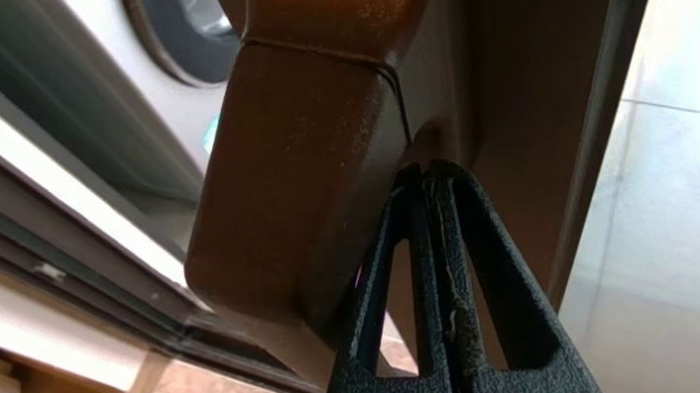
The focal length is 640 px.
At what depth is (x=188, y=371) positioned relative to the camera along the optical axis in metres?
1.29

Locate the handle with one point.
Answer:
(301, 169)

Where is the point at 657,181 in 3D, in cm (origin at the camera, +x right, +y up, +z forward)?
(53.0, 2.5, 108.2)

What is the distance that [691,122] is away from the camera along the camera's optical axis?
1.10 metres

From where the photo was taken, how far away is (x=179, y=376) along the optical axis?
1291 mm

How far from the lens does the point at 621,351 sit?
1.02 m

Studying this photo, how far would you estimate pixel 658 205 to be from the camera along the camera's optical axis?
106.7cm

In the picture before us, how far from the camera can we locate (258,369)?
126.3 centimetres

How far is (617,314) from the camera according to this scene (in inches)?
40.62

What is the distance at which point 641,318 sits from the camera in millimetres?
1020

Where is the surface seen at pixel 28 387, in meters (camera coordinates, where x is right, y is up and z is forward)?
(-0.693, -0.413, 1.385)
